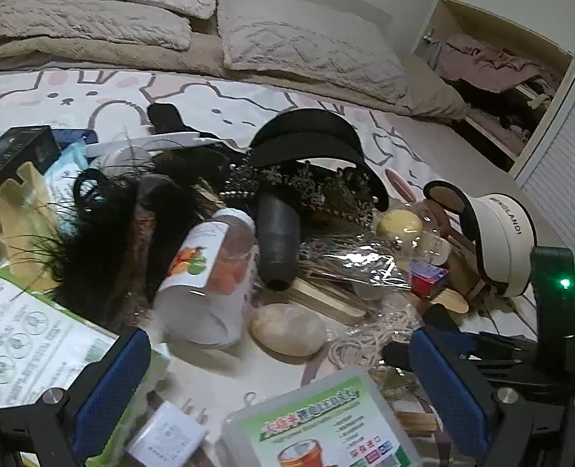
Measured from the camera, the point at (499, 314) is 38.7 cm away.
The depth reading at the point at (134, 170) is 26.7 cm.
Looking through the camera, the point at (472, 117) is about 115.1 cm away.
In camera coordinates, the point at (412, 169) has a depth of 66.2 cm.
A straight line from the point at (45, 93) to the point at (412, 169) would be 81.2 cm long.
